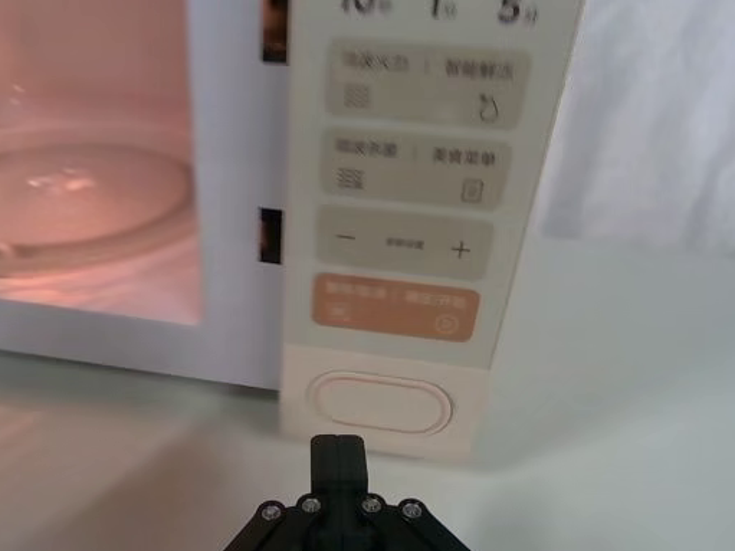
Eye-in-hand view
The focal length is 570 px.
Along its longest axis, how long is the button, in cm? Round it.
About 6 centimeters.

